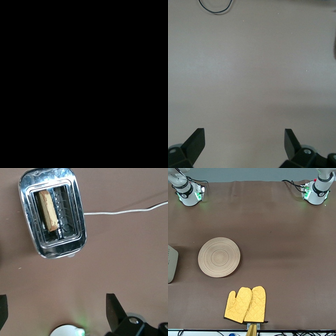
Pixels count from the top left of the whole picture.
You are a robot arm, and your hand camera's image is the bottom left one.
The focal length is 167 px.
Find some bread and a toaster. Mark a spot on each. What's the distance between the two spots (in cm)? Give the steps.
Bread: at (46, 210), depth ≈ 43.1 cm
Toaster: at (54, 245), depth ≈ 47.0 cm
Gap in the image plane ≈ 9.4 cm
Depth gap = 47.0 - 43.1 = 3.9 cm
Straight-line distance = √(gap in the image plane² + depth gap²) = √(9.4² + 3.9²) = 10.2 cm
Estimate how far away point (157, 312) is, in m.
0.875
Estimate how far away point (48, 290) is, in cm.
69.6
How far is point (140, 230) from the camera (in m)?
0.723
